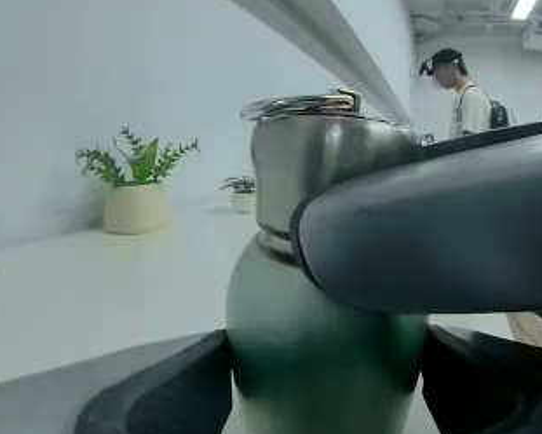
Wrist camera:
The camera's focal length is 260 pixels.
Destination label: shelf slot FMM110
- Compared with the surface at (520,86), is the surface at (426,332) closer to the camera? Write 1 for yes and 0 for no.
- 1
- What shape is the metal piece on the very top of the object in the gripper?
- It is a ring-shaped loop.
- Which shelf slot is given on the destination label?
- The label gives shelf slot FMM110.
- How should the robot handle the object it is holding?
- Keep it upright and hold it firmly so it doesn't slip, without squeezing too hard.
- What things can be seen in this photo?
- There is a green bottle with a metallic top, dark gripper fingers, two potted plants, a white surface, and a person with a backpack and headgear.
